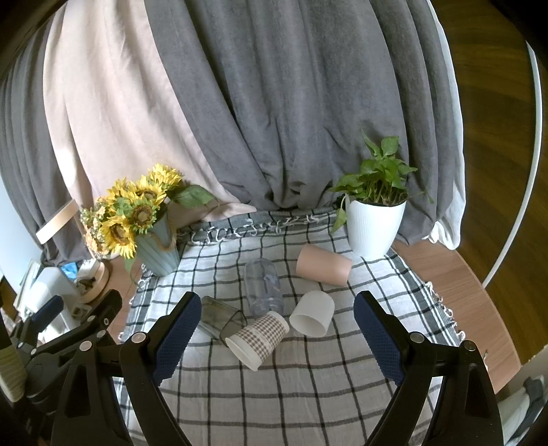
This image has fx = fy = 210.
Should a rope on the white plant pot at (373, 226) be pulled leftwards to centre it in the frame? yes
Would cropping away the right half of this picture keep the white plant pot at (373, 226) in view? no
